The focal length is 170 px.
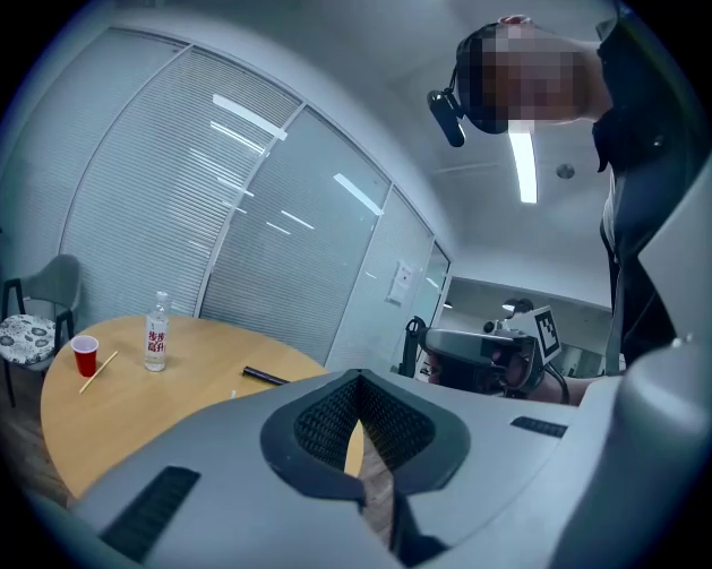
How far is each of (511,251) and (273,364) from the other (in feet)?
11.925

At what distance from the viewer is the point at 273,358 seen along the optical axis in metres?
0.720

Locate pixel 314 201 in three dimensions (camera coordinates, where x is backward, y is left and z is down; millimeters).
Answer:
(-1189, 315, -621)

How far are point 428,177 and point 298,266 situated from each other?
2.124 metres

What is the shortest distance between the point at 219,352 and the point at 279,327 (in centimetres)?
64.5

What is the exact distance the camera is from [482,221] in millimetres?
2460

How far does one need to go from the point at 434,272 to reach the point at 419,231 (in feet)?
2.563

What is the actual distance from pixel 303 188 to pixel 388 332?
5.819 feet

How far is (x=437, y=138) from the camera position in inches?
61.90

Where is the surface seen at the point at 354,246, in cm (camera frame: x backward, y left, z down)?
(-149.8, 1.0, -34.4)

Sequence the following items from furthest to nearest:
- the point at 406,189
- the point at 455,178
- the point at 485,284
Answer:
the point at 485,284, the point at 455,178, the point at 406,189

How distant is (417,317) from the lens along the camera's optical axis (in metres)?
1.441

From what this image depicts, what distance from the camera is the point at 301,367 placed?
74.9 cm

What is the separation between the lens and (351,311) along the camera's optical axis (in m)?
1.615

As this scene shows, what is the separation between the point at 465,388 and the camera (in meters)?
0.173

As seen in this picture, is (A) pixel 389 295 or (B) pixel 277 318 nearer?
(B) pixel 277 318

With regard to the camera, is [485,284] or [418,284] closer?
[418,284]

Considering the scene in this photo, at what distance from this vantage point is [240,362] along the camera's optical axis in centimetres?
56.5

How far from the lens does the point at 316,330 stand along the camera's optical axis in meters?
1.405

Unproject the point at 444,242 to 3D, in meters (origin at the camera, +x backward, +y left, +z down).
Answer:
(-2.524, -1.419, -0.675)

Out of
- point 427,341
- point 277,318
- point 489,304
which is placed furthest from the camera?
point 489,304

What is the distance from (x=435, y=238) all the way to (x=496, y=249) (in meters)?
1.395
